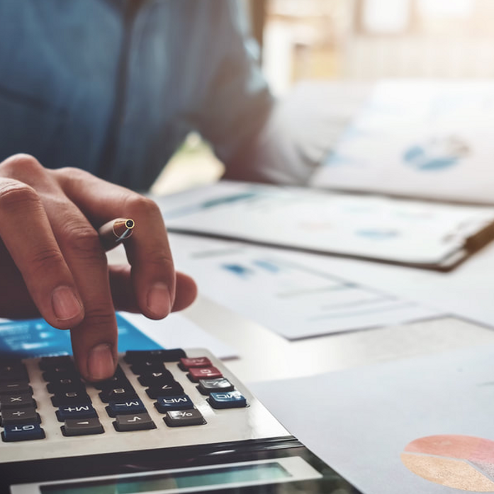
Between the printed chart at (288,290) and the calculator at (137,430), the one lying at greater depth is the printed chart.
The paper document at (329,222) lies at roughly 0.853 metres from the camera.
